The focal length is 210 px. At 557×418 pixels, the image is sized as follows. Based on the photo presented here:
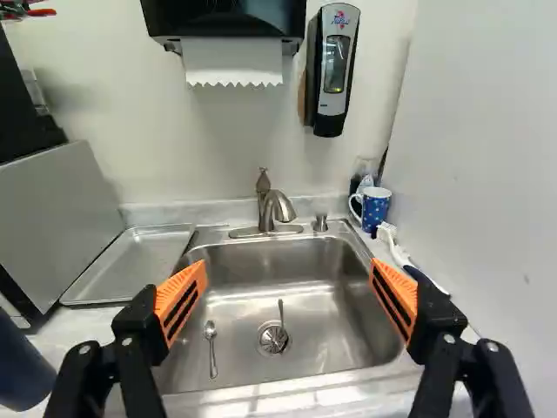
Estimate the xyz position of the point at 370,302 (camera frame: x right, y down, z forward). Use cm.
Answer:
(21.8, 22.1, 53.7)

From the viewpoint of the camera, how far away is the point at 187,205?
0.74 m

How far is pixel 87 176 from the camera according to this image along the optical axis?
22.01 inches

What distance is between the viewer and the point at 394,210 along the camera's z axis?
2.182ft

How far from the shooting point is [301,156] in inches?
28.81

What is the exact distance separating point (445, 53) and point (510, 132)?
0.817ft

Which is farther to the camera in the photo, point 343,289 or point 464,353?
point 343,289

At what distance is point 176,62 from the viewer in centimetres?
55.6

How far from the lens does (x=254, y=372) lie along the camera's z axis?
0.55m

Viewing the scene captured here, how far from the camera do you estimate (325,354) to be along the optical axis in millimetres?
578

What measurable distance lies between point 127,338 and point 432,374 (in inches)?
5.66

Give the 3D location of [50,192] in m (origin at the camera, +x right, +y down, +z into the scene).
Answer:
(-0.528, -0.057, 0.449)

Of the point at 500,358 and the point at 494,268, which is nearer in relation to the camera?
the point at 500,358

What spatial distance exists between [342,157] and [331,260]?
0.37 meters

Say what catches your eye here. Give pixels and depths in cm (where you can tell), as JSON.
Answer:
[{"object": "stainless steel sink", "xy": [287, 260], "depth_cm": 73.4}, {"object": "white-bristled brush", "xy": [394, 247], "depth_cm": 61.6}, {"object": "metal spoon", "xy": [211, 350], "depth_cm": 59.0}, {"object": "brushed-metal faucet", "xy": [269, 209]}, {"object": "shallow metal tray", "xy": [135, 262], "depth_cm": 60.1}]

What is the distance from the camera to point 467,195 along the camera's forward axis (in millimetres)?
416

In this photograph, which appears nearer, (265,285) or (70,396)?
(70,396)

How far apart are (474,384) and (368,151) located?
2.379 feet
